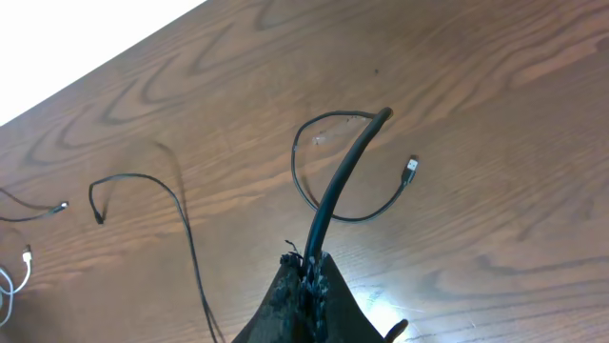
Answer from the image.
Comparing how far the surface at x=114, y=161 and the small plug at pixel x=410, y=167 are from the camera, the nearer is the small plug at pixel x=410, y=167.
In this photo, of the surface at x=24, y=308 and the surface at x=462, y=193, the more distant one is the surface at x=24, y=308.
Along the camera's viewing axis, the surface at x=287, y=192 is 18.2 in out.
